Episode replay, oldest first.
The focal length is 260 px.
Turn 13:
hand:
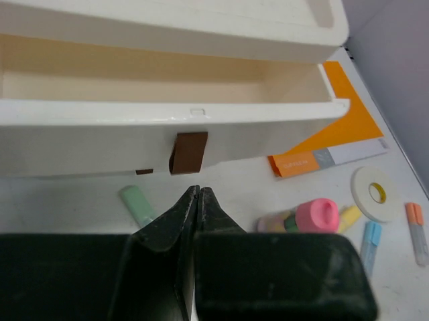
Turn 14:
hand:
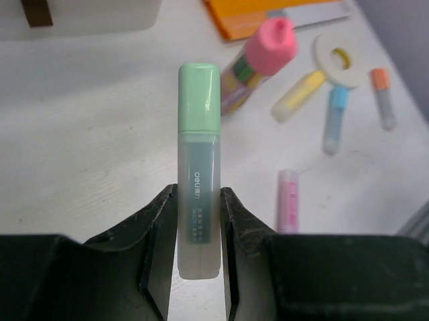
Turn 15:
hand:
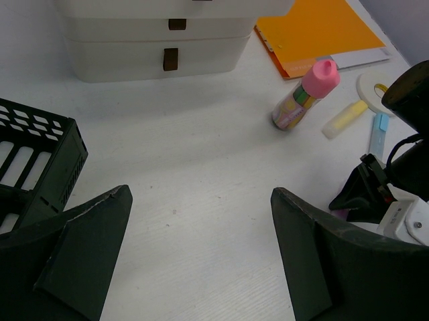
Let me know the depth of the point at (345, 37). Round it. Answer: The point at (345, 37) sits about 23in away.
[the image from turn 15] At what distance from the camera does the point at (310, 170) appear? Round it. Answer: About 17in from the camera.
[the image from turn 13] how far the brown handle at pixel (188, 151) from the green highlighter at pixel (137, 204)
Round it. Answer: Estimated: 8in.
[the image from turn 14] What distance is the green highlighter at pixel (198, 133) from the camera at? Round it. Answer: It's roughly 5in from the lens.
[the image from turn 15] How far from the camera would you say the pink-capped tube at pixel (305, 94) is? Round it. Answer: The depth is 14in.
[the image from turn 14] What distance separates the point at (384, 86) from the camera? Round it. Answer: About 18in from the camera.
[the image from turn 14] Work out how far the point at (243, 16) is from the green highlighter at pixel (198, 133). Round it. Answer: roughly 12in
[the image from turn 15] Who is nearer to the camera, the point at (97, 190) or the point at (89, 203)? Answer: The closer one is the point at (89, 203).
